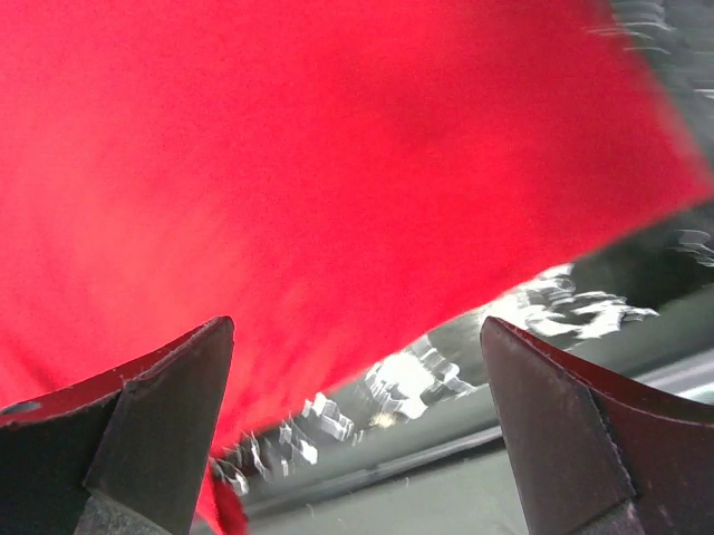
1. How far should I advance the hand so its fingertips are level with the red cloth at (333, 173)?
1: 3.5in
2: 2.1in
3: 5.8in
1
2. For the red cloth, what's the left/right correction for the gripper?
0.4in left
